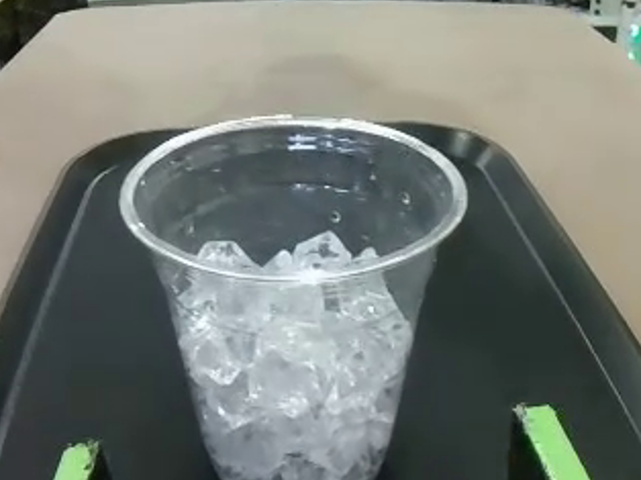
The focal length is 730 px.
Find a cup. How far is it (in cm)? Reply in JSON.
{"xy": [292, 313], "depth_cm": 18.2}
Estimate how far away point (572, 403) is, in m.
0.280
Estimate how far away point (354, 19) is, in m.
0.747
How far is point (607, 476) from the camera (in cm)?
24.6
